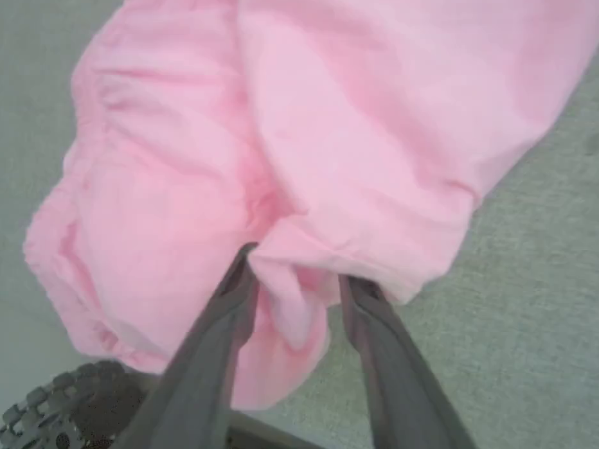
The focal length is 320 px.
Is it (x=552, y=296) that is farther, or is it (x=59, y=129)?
(x=59, y=129)

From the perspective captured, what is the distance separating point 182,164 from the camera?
5.85 inches

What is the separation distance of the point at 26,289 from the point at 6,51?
0.223 m

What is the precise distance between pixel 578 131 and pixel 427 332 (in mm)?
106

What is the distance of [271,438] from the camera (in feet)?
0.505

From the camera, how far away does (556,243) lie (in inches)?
5.10

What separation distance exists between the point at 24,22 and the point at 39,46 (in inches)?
2.00

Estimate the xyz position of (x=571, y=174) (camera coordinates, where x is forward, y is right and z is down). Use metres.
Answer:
(0.132, 0.112, -0.021)

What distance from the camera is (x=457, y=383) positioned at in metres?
0.133

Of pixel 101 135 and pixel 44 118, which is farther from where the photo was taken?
pixel 44 118

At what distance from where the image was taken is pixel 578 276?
12.6 cm

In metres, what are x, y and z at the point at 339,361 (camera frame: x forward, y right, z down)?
(0.147, 0.018, 0.063)

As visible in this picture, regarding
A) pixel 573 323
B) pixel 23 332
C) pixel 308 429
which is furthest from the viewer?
pixel 23 332

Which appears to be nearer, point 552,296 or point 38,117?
point 552,296

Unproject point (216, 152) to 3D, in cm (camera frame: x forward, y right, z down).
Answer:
(14.7, -3.9, -3.4)

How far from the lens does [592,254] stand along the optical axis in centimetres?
12.6

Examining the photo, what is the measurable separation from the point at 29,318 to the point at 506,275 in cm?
28.4

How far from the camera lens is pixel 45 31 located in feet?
0.829

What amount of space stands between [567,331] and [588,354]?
1.0 centimetres

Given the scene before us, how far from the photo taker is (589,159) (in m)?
0.131

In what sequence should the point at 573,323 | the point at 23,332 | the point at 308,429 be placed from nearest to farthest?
the point at 573,323 → the point at 308,429 → the point at 23,332

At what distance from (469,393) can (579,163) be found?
105mm

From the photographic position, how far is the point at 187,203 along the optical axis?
145 mm
